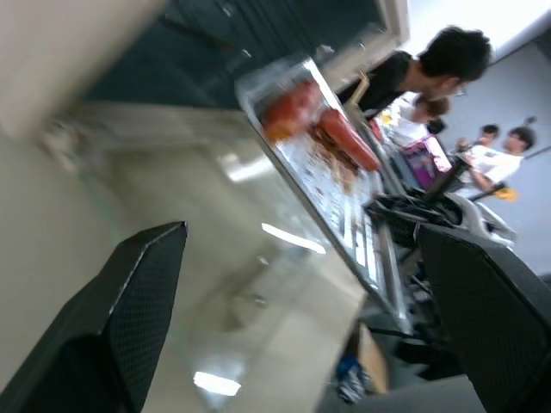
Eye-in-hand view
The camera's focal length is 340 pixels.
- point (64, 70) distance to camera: 0.139 m
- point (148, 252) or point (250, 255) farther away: Point (250, 255)
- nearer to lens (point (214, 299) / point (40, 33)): Point (40, 33)
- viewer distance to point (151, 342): 0.073 m
